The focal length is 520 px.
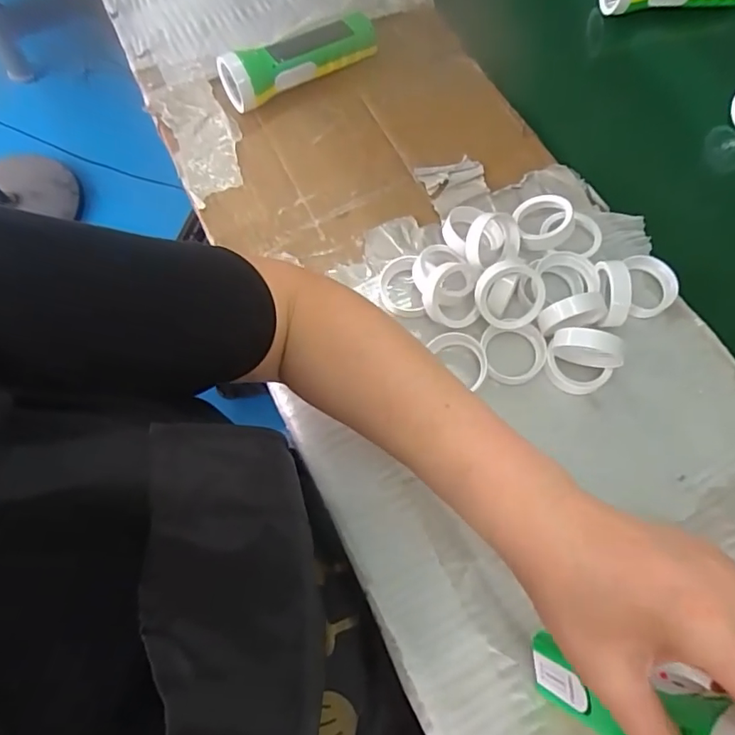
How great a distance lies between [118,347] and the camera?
0.246 metres

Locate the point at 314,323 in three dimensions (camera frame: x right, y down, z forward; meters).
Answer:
(-0.031, -0.026, 0.307)

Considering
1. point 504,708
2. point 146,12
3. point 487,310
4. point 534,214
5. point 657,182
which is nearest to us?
point 504,708

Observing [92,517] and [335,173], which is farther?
[335,173]

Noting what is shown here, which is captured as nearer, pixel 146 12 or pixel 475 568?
pixel 475 568

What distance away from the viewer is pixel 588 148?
74.9 cm

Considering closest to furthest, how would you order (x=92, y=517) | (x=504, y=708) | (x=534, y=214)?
(x=92, y=517) → (x=504, y=708) → (x=534, y=214)

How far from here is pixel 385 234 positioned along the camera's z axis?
1.560 feet

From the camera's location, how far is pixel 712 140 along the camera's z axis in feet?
1.801

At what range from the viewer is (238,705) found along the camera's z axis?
0.618 feet

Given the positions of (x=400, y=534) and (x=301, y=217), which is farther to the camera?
(x=301, y=217)

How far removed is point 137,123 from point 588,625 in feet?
5.976

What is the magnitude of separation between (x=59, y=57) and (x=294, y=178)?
1.534 meters

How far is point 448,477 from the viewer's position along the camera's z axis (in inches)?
10.60

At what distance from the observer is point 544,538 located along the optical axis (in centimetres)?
23.5

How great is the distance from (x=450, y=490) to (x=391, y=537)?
12.8cm

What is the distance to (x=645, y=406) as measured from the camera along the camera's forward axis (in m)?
0.406

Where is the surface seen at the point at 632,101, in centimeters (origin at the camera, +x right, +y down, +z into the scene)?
(35.9, -35.9, 67.2)

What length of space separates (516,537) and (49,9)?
1.932m

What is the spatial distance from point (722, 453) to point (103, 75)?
1.827 meters

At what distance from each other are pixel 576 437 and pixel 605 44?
0.532 m

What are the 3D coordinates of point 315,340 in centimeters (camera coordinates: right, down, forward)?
(-3.0, -1.6, 30.7)

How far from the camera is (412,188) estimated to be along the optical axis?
0.493 meters
